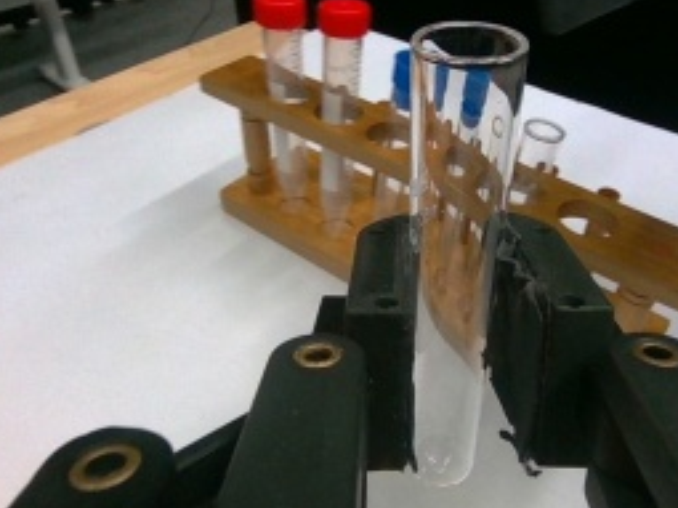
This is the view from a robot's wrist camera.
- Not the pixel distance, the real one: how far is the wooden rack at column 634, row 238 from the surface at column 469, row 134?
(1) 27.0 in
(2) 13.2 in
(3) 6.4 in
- 3
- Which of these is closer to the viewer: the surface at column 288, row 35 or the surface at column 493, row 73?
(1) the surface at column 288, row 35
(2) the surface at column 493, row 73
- 2
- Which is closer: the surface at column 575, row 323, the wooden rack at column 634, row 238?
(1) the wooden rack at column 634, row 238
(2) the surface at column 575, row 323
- 2
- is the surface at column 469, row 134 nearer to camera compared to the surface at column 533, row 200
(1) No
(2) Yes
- 2
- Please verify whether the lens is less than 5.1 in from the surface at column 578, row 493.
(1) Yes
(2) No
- 2
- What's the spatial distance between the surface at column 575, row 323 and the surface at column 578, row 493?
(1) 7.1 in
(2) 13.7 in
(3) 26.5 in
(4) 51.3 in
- 1
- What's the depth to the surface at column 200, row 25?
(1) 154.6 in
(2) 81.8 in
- 2
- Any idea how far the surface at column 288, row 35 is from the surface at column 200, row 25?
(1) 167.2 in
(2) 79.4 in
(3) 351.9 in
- 2
